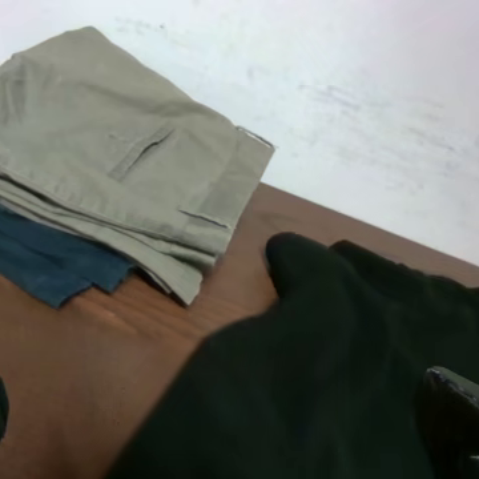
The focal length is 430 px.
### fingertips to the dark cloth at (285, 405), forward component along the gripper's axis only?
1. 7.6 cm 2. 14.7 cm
2

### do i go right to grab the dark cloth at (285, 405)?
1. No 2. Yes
2

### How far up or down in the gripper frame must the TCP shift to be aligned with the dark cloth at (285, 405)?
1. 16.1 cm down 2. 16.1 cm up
1

